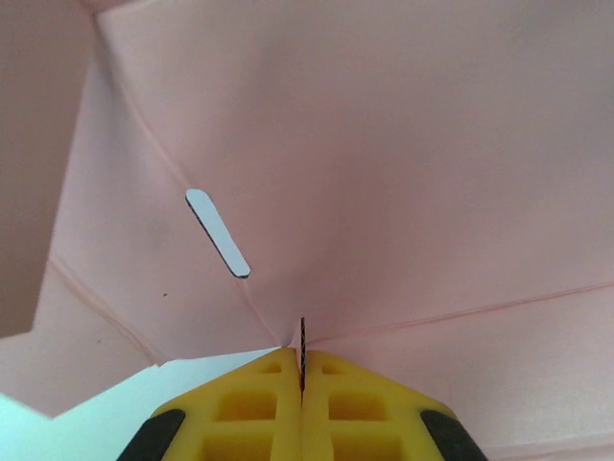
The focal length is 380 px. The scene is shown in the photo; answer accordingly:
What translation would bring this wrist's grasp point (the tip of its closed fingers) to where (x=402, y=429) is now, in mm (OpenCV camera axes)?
(14, -3, -35)

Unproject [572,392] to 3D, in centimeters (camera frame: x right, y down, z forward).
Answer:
(7.2, 4.3, 9.9)

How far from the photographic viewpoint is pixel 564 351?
0.321 feet

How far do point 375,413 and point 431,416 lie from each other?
0.012 metres

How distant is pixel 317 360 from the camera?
8.4 cm

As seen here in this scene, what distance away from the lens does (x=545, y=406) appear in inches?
3.98

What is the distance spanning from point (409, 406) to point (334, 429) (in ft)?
0.049

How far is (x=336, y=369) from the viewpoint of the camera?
8.1 cm

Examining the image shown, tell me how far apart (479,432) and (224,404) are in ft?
0.259

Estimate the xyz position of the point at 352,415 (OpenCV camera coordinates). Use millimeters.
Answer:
(9, 36, 72)

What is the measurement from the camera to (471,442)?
0.184 feet

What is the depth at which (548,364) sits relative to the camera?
0.099 m

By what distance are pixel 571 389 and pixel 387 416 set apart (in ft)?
0.218

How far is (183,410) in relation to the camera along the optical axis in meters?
0.064

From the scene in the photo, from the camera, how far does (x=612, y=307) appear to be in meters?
0.093

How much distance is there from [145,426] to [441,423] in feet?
0.155

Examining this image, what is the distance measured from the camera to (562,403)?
0.100 m

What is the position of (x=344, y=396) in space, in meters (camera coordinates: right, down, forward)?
(0.008, 0.031, 0.071)
